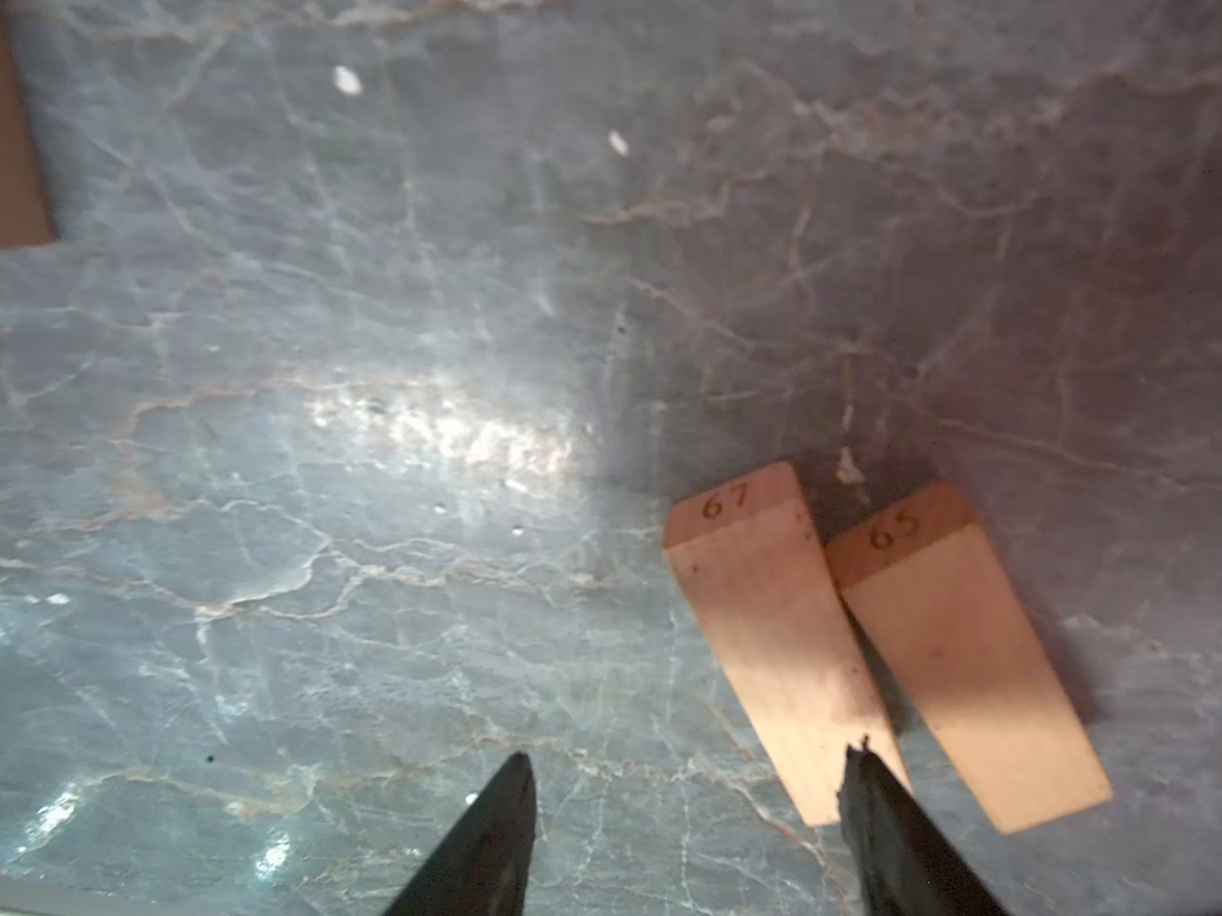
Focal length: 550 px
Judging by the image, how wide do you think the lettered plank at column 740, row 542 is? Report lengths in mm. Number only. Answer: 25
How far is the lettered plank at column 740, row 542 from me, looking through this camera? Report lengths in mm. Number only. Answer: 92
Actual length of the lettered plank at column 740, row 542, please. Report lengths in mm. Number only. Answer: 66
